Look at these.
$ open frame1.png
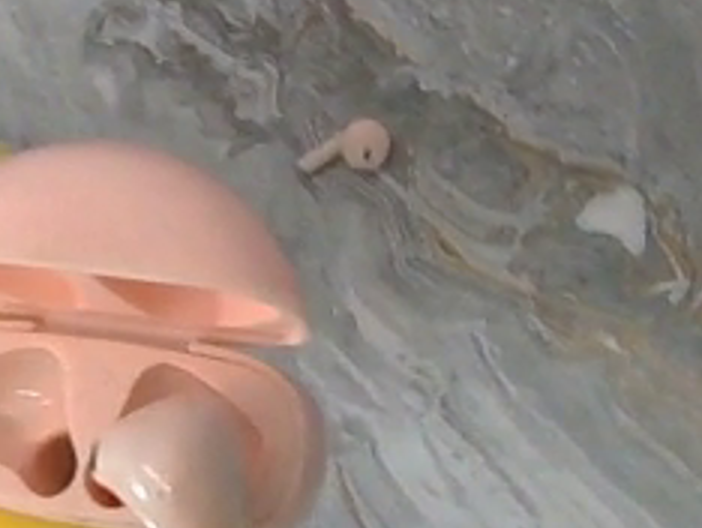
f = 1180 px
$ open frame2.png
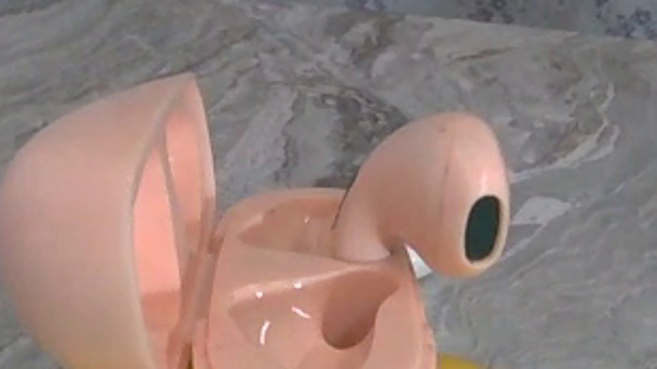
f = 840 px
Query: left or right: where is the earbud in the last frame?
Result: right
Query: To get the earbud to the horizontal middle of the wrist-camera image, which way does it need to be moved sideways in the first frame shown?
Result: right
